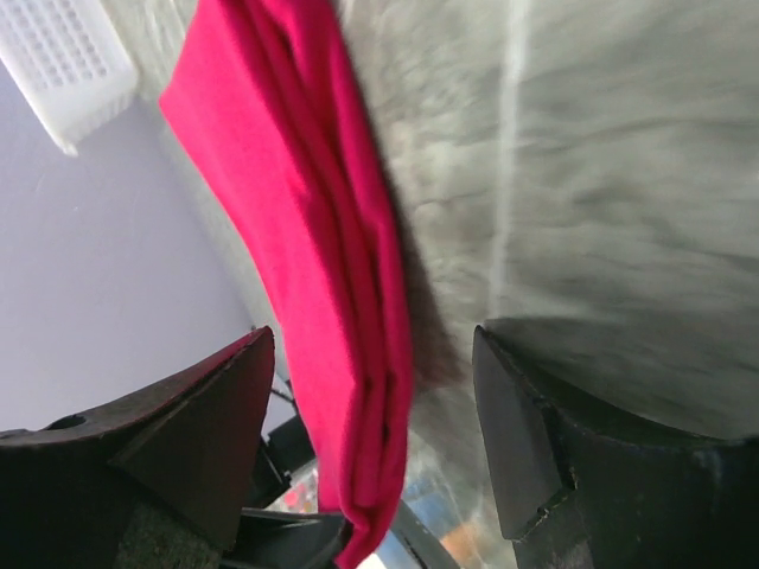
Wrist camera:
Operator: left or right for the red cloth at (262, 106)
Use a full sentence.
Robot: In this image, the red cloth at (262, 106) sits on the gripper's left.
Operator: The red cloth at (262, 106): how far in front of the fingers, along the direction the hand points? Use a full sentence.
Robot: For the fingertips to be even with the red cloth at (262, 106), the arm must advance 5.0 centimeters.
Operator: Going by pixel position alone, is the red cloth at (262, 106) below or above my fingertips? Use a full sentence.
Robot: In the camera image, the red cloth at (262, 106) is above the fingertips.
